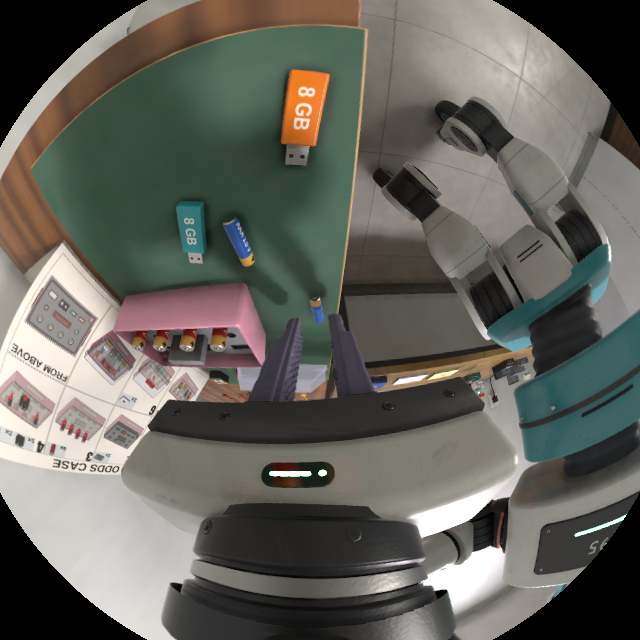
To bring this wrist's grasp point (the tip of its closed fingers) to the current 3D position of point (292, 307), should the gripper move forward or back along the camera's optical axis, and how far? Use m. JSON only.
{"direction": "forward", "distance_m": 0.025}

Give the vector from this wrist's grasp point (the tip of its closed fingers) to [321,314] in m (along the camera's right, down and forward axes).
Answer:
(0.006, -0.013, 0.025)

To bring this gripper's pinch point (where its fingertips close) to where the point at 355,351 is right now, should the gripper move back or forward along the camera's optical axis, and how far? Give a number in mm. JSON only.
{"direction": "back", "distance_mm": 78}

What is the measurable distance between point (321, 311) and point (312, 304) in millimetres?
18

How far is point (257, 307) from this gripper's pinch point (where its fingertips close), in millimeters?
69

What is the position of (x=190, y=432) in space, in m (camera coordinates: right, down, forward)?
(-0.046, 0.040, 0.061)

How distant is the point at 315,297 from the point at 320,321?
0.041 meters

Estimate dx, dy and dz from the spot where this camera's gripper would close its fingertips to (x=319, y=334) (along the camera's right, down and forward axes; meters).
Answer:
(0.004, 0.012, 0.085)

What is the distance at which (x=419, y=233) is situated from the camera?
105.4 centimetres

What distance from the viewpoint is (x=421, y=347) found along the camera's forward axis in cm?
119.5

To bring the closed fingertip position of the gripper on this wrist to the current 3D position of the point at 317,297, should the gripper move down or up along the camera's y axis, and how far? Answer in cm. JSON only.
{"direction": "up", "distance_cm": 2.9}

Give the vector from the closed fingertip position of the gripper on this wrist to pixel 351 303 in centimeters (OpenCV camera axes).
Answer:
(20.0, -11.0, 114.1)

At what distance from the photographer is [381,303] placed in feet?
4.433

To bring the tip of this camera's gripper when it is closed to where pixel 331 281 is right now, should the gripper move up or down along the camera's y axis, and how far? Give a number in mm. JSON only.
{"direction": "up", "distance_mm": 43}

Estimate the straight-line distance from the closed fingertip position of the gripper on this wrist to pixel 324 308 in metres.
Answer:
0.038

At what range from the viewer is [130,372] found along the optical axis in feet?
0.801

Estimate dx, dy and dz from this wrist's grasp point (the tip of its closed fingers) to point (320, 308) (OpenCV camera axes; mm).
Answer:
(5, -19, 15)

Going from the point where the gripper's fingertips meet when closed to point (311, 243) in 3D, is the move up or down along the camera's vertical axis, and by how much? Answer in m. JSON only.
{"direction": "up", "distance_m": 0.066}

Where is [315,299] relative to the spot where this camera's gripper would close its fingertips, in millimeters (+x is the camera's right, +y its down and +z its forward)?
(0, -27, 3)
